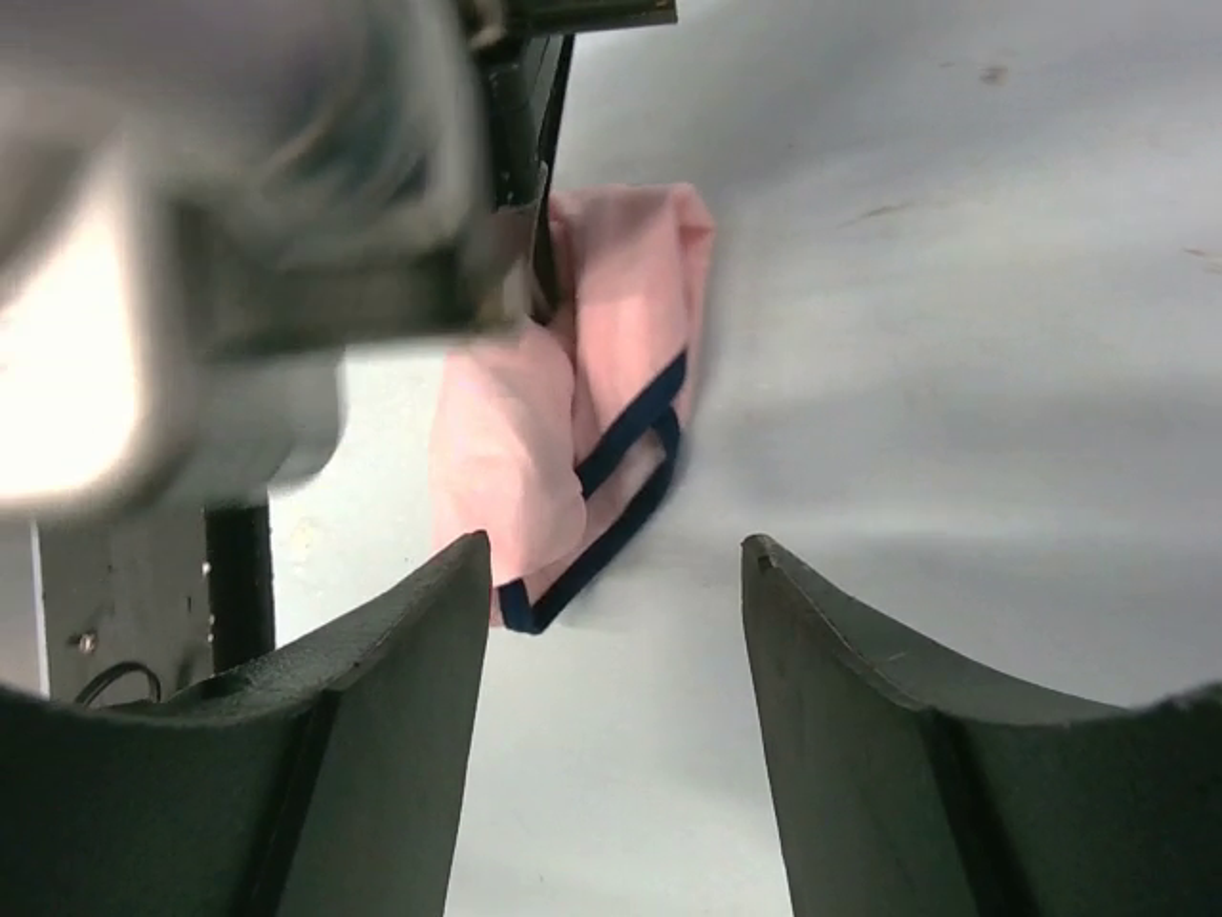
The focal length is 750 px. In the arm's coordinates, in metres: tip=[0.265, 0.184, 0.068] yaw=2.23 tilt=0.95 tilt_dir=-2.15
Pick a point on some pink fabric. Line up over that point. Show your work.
Pink fabric: pixel (531, 400)
Going straight down, the gripper lands at: (707, 523)
Error right in the image ≈ -0.032 m
Error up in the image ≈ 0.032 m
Image right, in the arm's axes = (cos(yaw), sin(yaw)) = (cos(2.23), sin(2.23)) = (-0.612, 0.790)
Image up, in the arm's axes = (-sin(yaw), cos(yaw)) = (-0.790, -0.612)
Move = error right * image right + error up * image up = -0.032 * (-0.612, 0.790) + 0.032 * (-0.790, -0.612) = (-0.006, -0.045) m
Goal = tip + move = (0.265, 0.184) + (-0.006, -0.045) = (0.259, 0.139) m
Distance to move = sqrt((-0.006)^2 + (-0.045)^2) = 0.045 m
Lined up before the move (within 0.02 m)? 0.045 >= 0.02, so no
